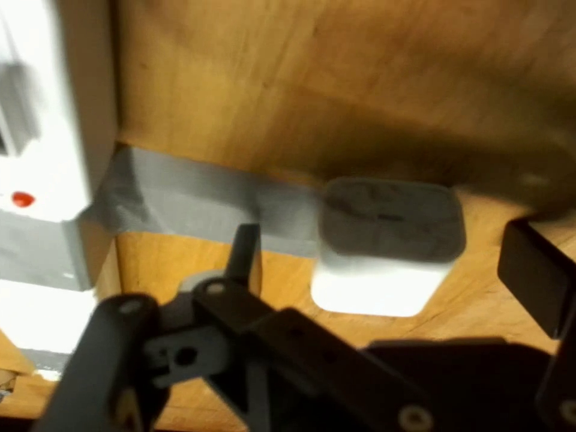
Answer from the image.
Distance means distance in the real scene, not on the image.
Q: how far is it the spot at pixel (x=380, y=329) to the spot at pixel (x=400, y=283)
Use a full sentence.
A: The straight-line distance between the spot at pixel (x=380, y=329) and the spot at pixel (x=400, y=283) is 0.131 m.
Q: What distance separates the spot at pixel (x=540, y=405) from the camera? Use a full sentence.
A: Looking through the camera, the spot at pixel (x=540, y=405) is about 0.069 m away.
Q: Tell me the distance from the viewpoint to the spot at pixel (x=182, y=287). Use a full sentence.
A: The depth of the spot at pixel (x=182, y=287) is 0.219 m.
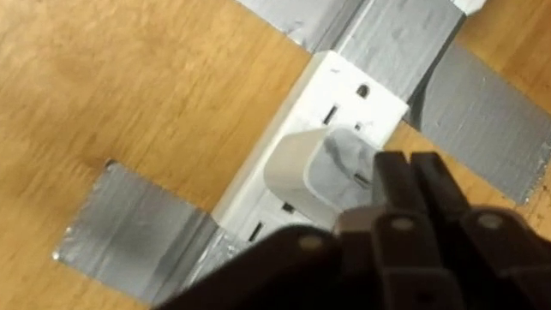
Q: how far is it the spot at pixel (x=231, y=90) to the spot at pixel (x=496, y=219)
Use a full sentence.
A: The straight-line distance between the spot at pixel (x=231, y=90) and the spot at pixel (x=496, y=219) is 0.166 m.
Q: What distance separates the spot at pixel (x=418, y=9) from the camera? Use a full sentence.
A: Looking through the camera, the spot at pixel (x=418, y=9) is about 0.262 m away.
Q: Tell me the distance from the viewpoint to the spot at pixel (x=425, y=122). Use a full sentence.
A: The depth of the spot at pixel (x=425, y=122) is 0.297 m.
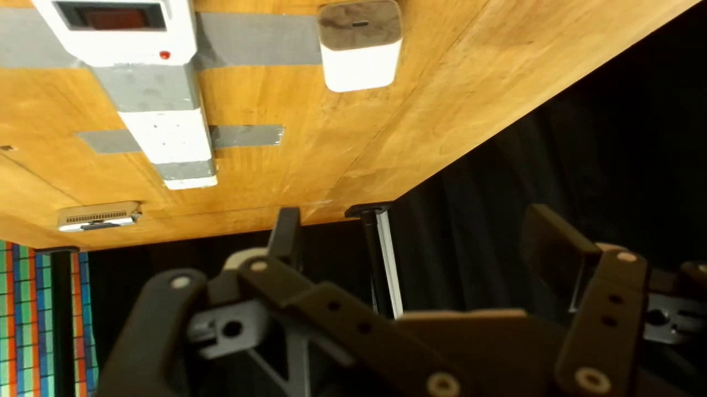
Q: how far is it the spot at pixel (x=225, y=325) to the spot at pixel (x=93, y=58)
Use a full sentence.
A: The straight-line distance between the spot at pixel (x=225, y=325) and the spot at pixel (x=93, y=58) is 0.142 m.
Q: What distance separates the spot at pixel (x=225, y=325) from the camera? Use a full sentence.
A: Looking through the camera, the spot at pixel (x=225, y=325) is about 0.109 m away.
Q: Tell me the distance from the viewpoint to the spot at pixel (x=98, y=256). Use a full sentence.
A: The depth of the spot at pixel (x=98, y=256) is 0.783 m.
